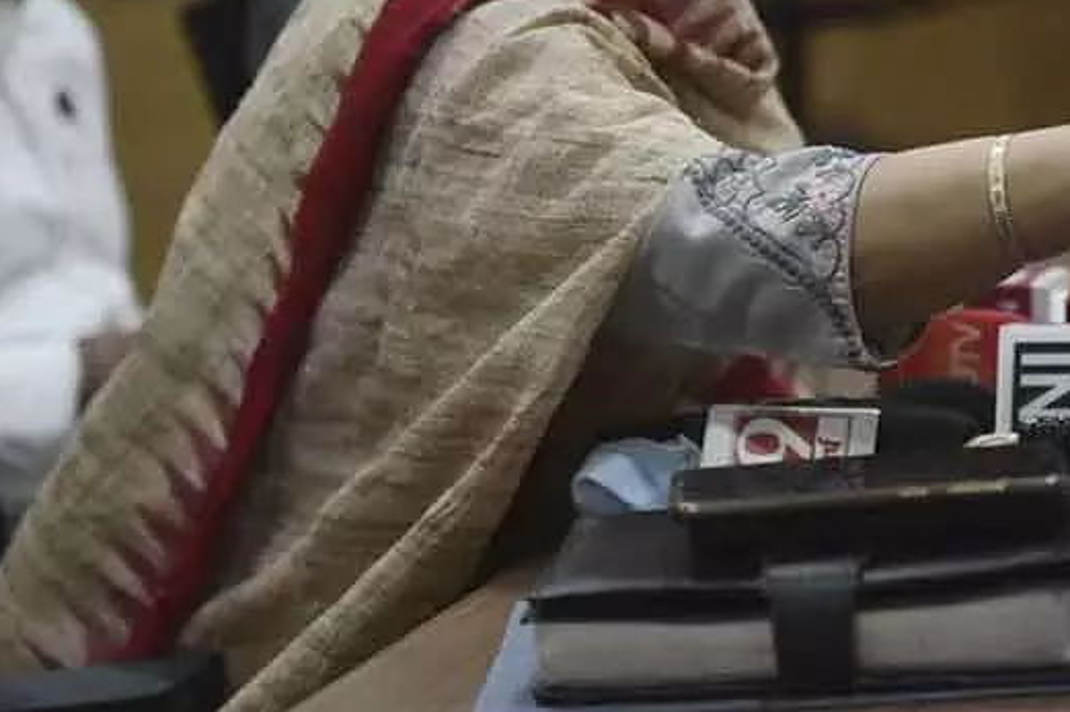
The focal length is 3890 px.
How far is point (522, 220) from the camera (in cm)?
187.8
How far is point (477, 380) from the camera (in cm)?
188.5
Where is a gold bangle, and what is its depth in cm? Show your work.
Pixel: (1003, 200)
Opposite edges: (995, 140), (1017, 265)
Apparent size = √((1017 − 995)² + (265 − 140)²) = 127 px
True size ≈ 5.9 cm
Distance from the camera = focal length × true size ÷ apparent size = 3890 × 5.9 ÷ 127 = 180.7 cm
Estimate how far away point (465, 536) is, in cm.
188.5
